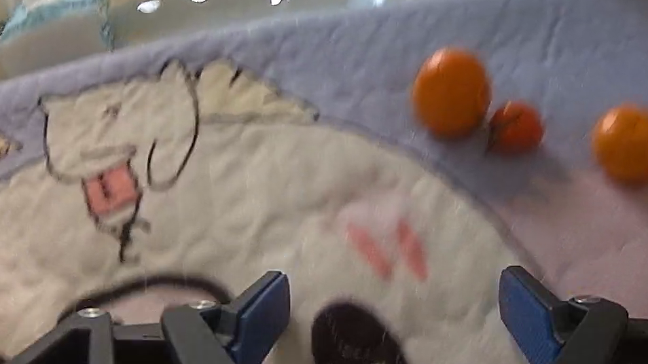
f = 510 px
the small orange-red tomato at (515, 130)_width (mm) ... 26
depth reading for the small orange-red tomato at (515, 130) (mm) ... 221
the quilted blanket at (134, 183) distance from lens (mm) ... 206
